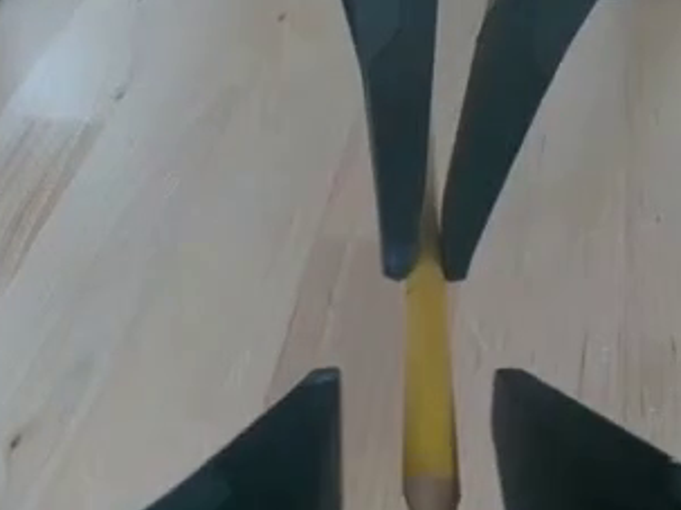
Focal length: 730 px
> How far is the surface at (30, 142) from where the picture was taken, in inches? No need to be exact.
11 in, roughly.
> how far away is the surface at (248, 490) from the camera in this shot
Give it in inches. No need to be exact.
About 3 in from the camera.
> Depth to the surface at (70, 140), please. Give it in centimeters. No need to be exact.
The depth is 27 cm.
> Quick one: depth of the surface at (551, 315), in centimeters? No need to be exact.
20 cm from the camera.
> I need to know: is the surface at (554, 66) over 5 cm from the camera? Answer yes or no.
Yes.
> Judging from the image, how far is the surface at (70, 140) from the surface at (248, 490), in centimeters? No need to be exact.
Looks like 23 cm.
